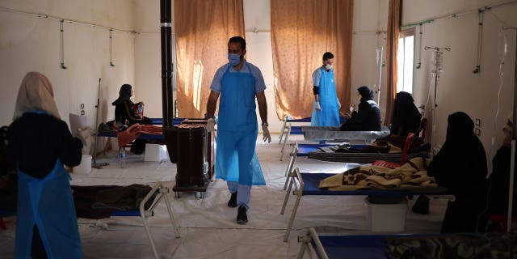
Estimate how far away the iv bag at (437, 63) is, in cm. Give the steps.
Edge pixels: (439, 50), (437, 73)
Physical size ≈ 24.3 cm
Size in pixels = √((439 − 437)² + (73 − 50)²) = 23 px
Focal length ≈ 570 px
Depth = focal length × physical size ÷ size in pixels = 570 × 24.3 ÷ 23 = 602.2 cm
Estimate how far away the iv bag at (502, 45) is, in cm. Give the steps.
Edge pixels: (503, 26), (502, 63)
Physical size ≈ 31.7 cm
Size in pixels = √((503 − 502)² + (63 − 26)²) = 37 px
Depth = focal length × physical size ÷ size in pixels = 570 × 31.7 ÷ 37 = 488.4 cm
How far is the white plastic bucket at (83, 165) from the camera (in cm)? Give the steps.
Edge pixels: (83, 154), (83, 174)
Physical size ≈ 22.6 cm
Size in pixels = 174 − 154 = 20 px
Depth = focal length × physical size ÷ size in pixels = 570 × 22.6 ÷ 20 = 644.1 cm
